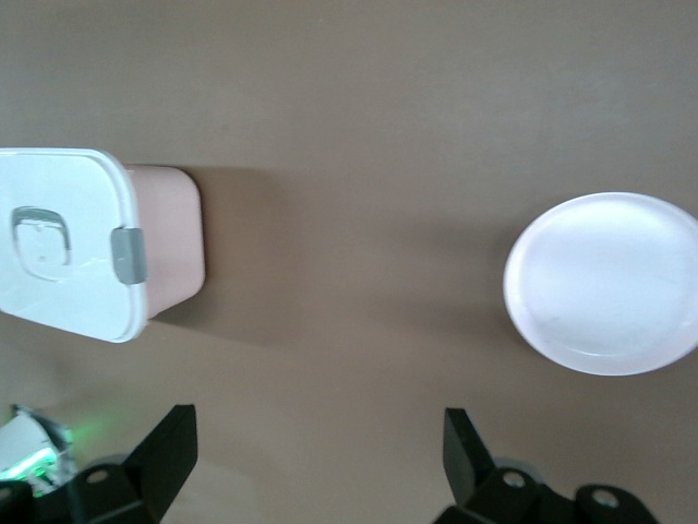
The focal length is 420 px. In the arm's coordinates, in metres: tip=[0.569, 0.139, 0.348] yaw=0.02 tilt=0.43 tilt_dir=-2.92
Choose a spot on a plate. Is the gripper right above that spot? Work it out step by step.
Plate: at (602, 270)
Spot straight below the gripper: (466, 258)
Error right in the image: about 0.135 m
Error up in the image: about -0.002 m
Image right, in the arm's axes = (cos(yaw), sin(yaw)) = (cos(0.02), sin(0.02)) = (1.000, 0.020)
Image up, in the arm's axes = (-sin(yaw), cos(yaw)) = (-0.020, 1.000)
Move = error right * image right + error up * image up = 0.135 * (1.000, 0.020) + (-0.002) * (-0.020, 1.000) = (0.135, 0.001) m
Goal = tip + move = (0.569, 0.139) + (0.135, 0.001) = (0.704, 0.140) m
Length of the move = sqrt(0.135^2 + 0.001^2) = 0.135 m
Lined up (within 0.02 m)? 0.135 >= 0.02, so no
